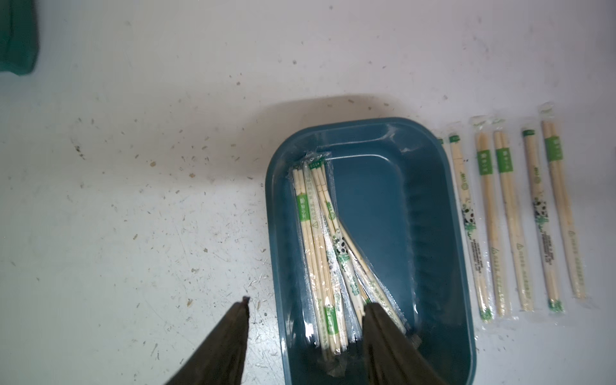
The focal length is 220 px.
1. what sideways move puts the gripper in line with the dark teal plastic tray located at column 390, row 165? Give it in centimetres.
9.7 centimetres to the right
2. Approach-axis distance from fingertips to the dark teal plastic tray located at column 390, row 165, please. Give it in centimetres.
around 17.5 centimetres
